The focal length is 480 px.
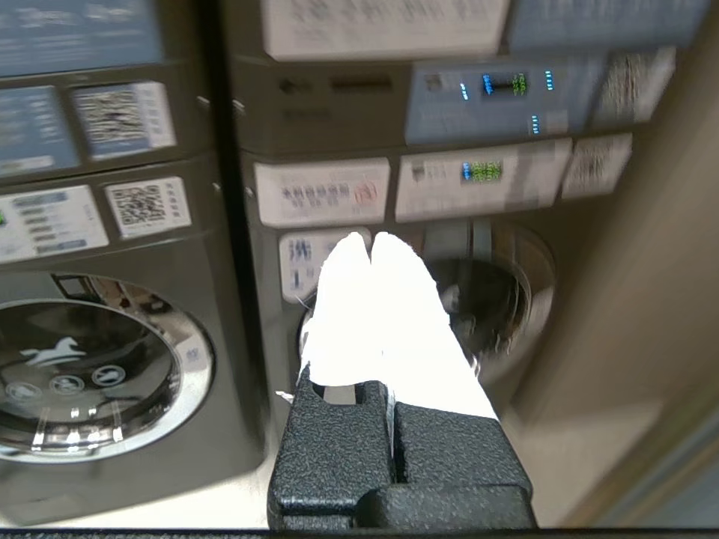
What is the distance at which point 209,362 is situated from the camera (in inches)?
38.01

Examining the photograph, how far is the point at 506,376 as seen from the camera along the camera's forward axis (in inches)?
49.27

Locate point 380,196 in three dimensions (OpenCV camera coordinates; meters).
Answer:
(0.030, -0.112, 0.752)

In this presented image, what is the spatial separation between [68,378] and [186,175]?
1.629 feet

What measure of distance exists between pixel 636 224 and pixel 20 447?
132.2cm

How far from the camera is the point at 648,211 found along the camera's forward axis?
976 mm

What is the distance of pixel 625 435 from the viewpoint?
1.587m

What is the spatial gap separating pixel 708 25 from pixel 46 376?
48.01 inches

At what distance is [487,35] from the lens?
24.18 inches

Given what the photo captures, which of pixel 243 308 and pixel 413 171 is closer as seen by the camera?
pixel 413 171

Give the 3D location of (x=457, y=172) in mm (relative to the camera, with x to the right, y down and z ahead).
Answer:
(148, -148, 754)

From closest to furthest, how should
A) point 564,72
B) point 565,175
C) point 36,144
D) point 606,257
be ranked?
point 36,144
point 564,72
point 565,175
point 606,257

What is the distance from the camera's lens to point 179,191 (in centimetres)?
68.7

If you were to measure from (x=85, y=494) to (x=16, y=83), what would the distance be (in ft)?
3.350

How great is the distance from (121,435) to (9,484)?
289mm

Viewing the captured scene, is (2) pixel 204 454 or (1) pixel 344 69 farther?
(2) pixel 204 454

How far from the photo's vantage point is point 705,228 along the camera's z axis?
3.507ft

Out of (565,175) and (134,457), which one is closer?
(565,175)

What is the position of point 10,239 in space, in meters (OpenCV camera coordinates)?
(-0.485, -0.042, 0.639)

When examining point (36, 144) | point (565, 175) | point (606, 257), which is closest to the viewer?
point (36, 144)

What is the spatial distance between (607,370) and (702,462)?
593 mm

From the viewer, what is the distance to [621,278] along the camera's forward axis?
3.646 feet

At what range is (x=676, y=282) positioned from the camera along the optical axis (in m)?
1.187
